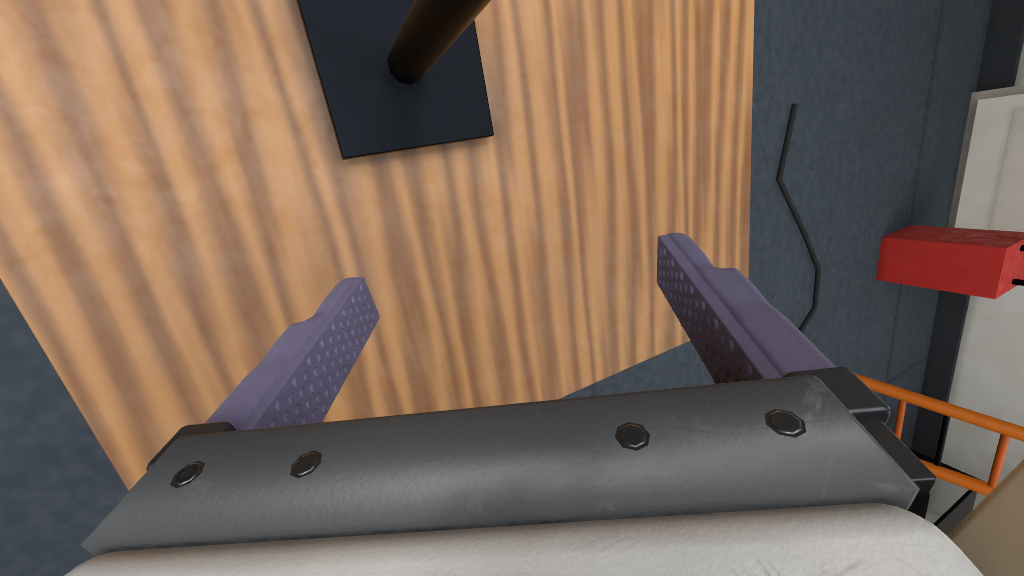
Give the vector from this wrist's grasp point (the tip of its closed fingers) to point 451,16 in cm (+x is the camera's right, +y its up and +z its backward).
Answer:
(-4.0, 18.0, -11.5)

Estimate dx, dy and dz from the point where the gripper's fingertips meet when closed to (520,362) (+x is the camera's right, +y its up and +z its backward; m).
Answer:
(0.014, -0.118, -0.459)

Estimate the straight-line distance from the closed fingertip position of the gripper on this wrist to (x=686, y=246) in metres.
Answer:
0.063

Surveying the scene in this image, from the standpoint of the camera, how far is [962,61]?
2.576m

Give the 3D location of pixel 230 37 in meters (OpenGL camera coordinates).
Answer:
(-0.274, 0.244, -0.385)

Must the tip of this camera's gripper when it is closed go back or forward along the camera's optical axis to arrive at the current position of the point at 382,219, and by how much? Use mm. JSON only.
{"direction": "forward", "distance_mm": 328}

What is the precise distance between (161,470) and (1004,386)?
4.935 meters

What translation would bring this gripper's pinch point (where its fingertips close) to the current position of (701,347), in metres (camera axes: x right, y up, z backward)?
(0.054, -0.020, 0.041)

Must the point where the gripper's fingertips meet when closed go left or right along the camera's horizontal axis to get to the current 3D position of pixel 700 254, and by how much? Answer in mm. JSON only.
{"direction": "right", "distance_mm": 60}

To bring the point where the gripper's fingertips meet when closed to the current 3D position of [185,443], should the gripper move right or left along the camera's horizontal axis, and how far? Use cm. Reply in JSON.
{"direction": "left", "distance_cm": 5.7}

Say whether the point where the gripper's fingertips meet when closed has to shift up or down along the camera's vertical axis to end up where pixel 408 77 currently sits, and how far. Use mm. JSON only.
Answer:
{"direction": "up", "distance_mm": 216}

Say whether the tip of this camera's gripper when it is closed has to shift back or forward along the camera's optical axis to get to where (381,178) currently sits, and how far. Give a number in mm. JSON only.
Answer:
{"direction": "forward", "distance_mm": 318}

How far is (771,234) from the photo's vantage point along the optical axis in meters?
2.140

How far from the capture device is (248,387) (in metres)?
0.103

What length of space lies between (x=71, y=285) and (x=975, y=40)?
440.0 cm

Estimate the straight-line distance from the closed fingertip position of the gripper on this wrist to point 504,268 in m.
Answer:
0.413

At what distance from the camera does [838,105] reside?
214.0cm

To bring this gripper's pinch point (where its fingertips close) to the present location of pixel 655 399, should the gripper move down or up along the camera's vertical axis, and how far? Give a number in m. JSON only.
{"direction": "down", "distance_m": 0.021}

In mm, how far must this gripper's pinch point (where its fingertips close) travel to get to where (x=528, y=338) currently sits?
463

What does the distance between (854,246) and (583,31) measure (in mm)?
2871
